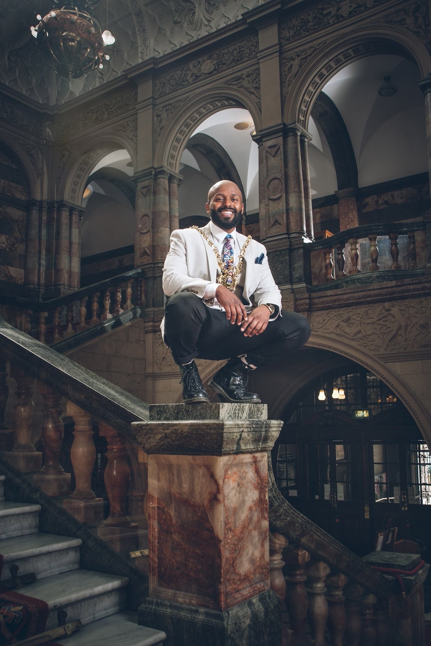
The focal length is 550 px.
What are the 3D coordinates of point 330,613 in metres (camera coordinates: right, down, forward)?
(0.60, 1.51, 2.86)

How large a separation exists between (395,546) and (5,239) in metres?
9.57

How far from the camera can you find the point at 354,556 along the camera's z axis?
287 centimetres

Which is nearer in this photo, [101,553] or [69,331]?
[101,553]

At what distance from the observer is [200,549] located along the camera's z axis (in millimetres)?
2104

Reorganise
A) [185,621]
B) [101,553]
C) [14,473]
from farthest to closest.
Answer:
[14,473], [101,553], [185,621]

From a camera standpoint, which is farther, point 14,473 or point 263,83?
point 263,83

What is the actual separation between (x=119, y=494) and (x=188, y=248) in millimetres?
1277

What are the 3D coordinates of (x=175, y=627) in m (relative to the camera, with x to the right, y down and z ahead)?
(-0.15, 1.18, 2.13)

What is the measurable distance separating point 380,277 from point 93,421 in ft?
17.8

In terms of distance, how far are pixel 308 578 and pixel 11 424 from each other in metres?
5.81

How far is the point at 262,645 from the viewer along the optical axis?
7.11ft

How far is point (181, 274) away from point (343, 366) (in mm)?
7754

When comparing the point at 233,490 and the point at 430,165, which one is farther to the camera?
the point at 430,165

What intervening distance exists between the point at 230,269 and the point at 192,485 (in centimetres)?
92

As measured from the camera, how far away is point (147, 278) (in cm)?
984

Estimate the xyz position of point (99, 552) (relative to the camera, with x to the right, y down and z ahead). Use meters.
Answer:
(-0.55, 1.09, 2.61)

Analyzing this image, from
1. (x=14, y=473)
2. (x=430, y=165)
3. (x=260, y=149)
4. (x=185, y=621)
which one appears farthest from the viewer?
(x=260, y=149)

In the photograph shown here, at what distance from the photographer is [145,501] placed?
8.40 ft

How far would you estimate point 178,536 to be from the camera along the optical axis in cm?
218

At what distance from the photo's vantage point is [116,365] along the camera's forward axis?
8.96 metres

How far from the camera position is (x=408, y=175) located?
11.7 m

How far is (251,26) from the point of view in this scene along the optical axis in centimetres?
918
